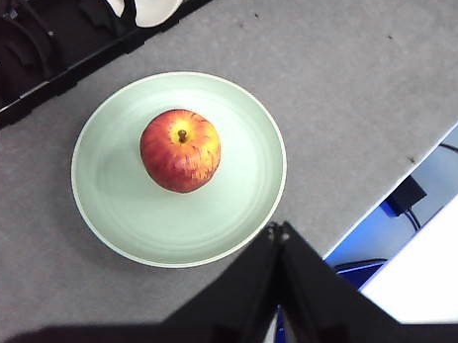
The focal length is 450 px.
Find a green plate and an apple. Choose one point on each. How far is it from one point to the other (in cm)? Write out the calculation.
Green plate: at (159, 227), depth ≈ 42.2 cm
Apple: at (179, 143), depth ≈ 39.4 cm
Difference across the image ≈ 8.3 cm
Depth difference = 42.2 − 39.4 = 2.8 cm
Distance = √(difference across the image² + depth difference²) = √(8.3² + 2.8²) = 8.8 cm
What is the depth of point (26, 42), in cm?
46.8
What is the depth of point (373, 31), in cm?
55.3
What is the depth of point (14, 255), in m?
0.405
